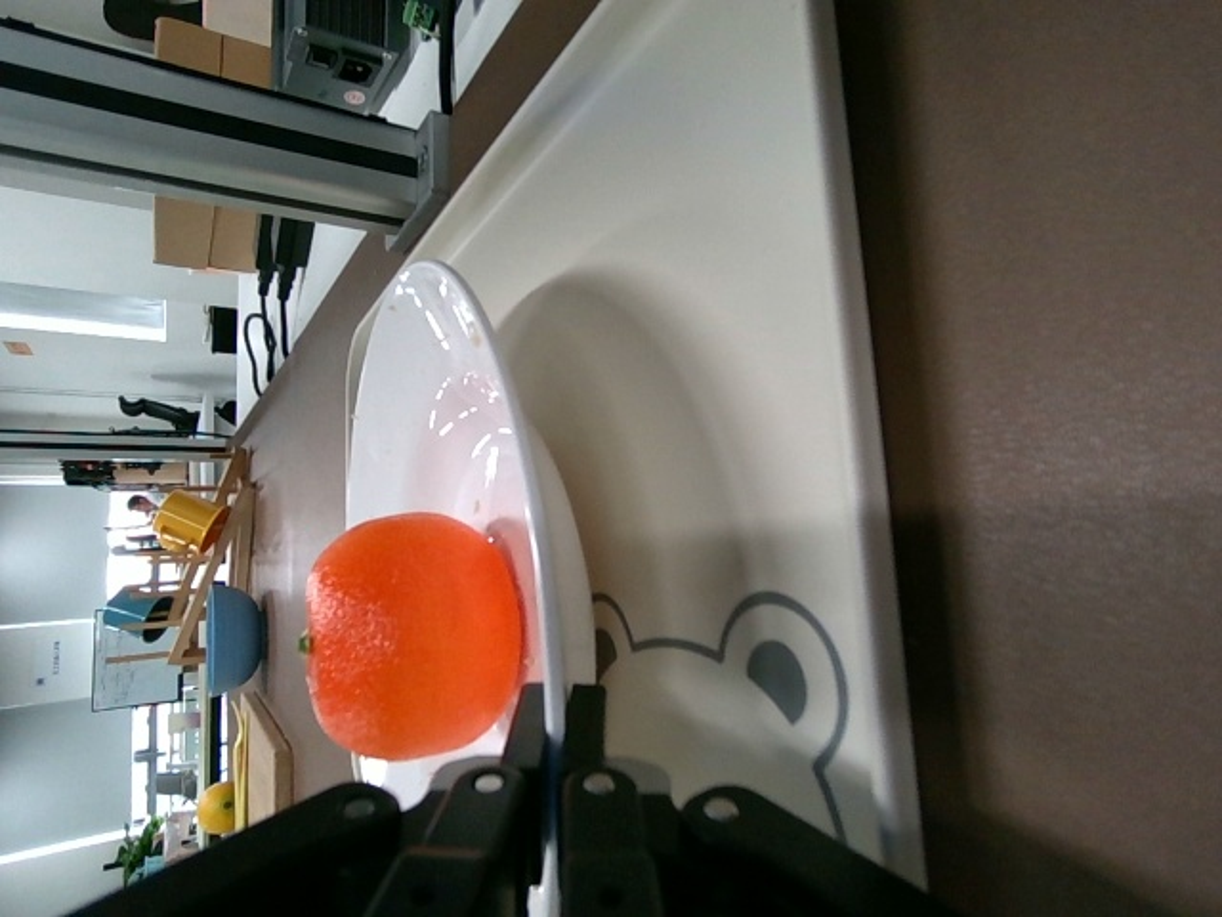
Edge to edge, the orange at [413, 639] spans 57 mm.
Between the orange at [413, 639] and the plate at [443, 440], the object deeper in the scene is the plate.
